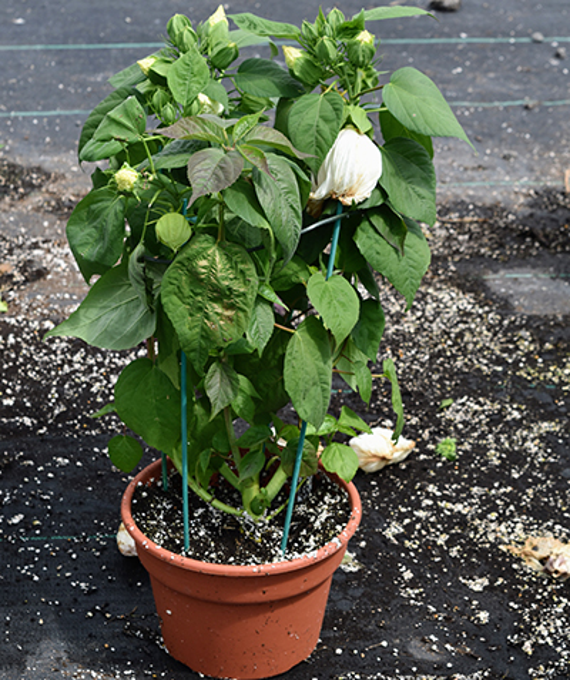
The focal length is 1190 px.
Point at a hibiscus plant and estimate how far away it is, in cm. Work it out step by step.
Pixel: (252, 238)
Opposite edges: (201, 495), (321, 12)
Span in the image = √((321 - 201)² + (495 - 12)²) = 498 px
Actual span ≈ 52.7 cm
Distance = focal length · actual span / span in the image = 1190 · 52.7 / 498 = 125.9 cm
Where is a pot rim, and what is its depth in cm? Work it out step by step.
Pixel: (235, 568)
Opposite edges: (124, 525), (346, 542)
Span in the image = √((346 - 124)² + (542 - 525)²) = 223 px
Actual span ≈ 26.0 cm
Distance = focal length · actual span / span in the image = 1190 · 26.0 / 223 = 138.7 cm
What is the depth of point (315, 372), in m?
1.299
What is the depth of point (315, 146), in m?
1.224
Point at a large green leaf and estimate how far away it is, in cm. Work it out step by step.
Pixel: (210, 295)
Opposite edges: (198, 371), (217, 243)
Span in the image = √((217 - 198)² + (371 - 243)²) = 129 px
Actual span ≈ 13.1 cm
Distance = focal length · actual span / span in the image = 1190 · 13.1 / 129 = 120.8 cm
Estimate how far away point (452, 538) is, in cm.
177.0
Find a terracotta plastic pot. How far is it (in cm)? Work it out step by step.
Pixel: (238, 600)
Opposite edges: (153, 589), (324, 612)
Span in the image = √((324 - 153)² + (612 - 589)²) = 173 px
Actual span ≈ 20.7 cm
Distance = focal length · actual span / span in the image = 1190 · 20.7 / 173 = 142.4 cm
